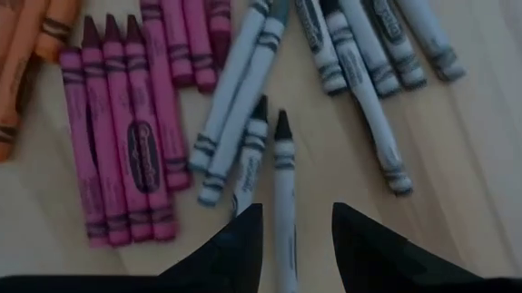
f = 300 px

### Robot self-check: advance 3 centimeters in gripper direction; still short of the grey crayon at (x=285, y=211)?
No.

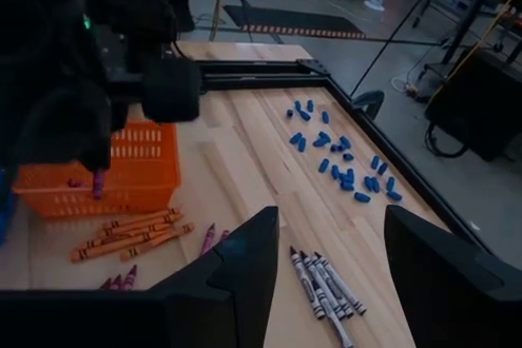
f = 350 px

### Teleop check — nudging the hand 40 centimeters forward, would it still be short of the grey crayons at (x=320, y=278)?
No.

